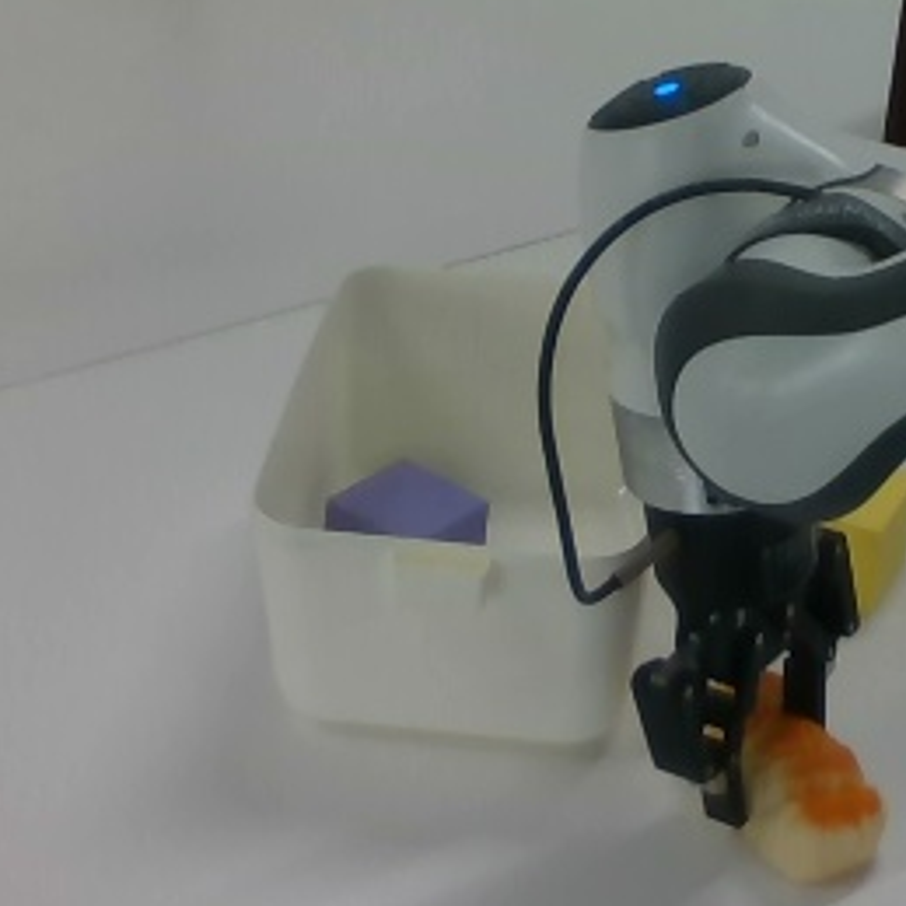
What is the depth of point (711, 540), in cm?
91.2
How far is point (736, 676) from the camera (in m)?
0.96
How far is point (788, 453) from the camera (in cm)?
74.5
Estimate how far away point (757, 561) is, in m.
0.92
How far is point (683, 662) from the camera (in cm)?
93.3
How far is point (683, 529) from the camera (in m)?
0.93
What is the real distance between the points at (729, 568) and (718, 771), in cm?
11.0
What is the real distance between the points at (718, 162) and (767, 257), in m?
0.07
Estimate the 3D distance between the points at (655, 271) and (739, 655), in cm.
20.4
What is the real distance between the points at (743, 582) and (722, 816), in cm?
12.7
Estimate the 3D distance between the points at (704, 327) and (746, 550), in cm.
19.1
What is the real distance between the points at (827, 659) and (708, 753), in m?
0.10
